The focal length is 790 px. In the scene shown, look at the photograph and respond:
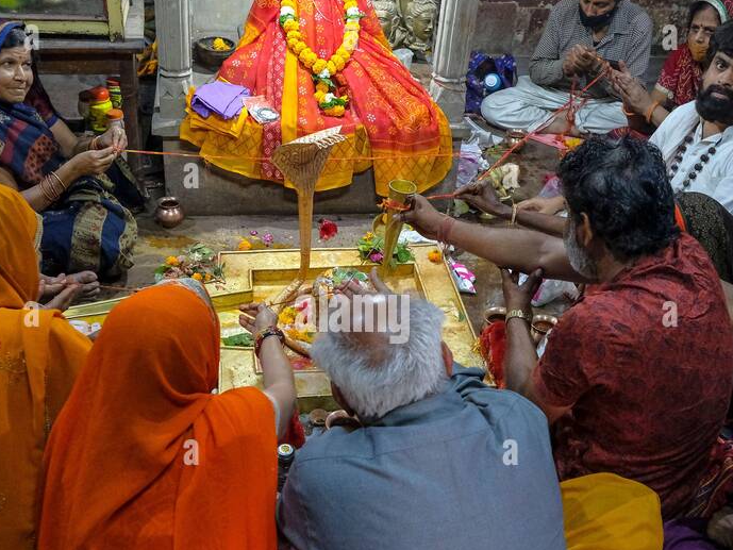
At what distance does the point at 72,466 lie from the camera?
2.17 m

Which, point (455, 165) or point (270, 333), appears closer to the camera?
point (270, 333)

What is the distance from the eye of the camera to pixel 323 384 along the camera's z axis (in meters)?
3.20

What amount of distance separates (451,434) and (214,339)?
745 mm

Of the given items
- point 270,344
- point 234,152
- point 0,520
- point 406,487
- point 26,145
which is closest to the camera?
point 406,487

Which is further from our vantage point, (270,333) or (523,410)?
(270,333)

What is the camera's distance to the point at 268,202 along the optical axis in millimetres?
5244

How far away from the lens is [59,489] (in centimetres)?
222

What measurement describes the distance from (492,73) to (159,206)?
3.22 m

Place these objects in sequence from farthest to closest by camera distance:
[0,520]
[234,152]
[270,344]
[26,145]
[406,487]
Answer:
[234,152] > [26,145] > [270,344] > [0,520] > [406,487]

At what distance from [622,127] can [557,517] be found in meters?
4.64

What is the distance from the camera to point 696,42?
5.42 meters

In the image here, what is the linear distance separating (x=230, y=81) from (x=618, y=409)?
3.71 metres

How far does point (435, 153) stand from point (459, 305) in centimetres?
177

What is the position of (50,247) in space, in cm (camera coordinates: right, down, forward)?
(-165, -14, 417)

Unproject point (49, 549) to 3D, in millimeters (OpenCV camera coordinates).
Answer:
(-934, 807, 2248)

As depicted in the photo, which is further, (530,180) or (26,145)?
(530,180)

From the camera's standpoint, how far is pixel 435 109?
213 inches

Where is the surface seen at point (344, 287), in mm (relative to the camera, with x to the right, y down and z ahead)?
(-89, 56, 3158)

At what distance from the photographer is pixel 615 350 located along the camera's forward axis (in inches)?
99.9

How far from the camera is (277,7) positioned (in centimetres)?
582

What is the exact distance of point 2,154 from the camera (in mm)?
4066

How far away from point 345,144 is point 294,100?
46 cm
